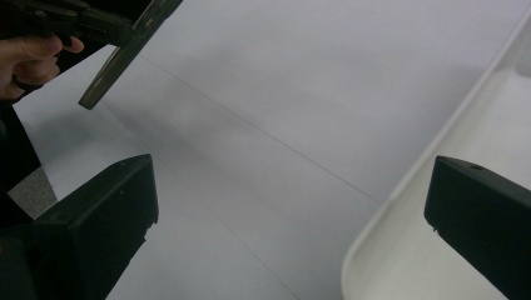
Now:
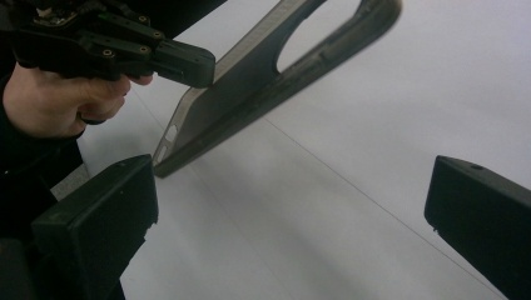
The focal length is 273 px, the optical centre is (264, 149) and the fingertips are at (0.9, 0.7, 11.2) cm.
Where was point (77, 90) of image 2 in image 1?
[13, 47]
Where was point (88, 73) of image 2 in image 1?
[22, 30]
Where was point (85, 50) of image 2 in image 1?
[19, 9]
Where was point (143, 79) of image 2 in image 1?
[74, 44]
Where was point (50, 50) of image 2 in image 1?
out of view
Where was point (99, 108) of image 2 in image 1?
[34, 70]
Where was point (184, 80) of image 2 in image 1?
[107, 38]
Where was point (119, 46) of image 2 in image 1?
[50, 9]
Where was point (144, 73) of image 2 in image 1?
[73, 32]
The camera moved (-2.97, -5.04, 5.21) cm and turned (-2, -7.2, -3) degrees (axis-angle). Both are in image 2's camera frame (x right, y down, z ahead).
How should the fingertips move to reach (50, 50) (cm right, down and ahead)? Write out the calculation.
In image 1: out of view, so can't triangulate
Depth ≈ 16.9 cm
Right of the camera ≈ -13.4 cm
Down from the camera ≈ -6.2 cm
From the fingertips = (right, down, depth) - fingertips = (-13.4, -6.2, 16.9) - (0.9, 0.7, 11.2) = (-14.3, -6.9, 5.7) cm
Would closing now pinch that exact spot? no
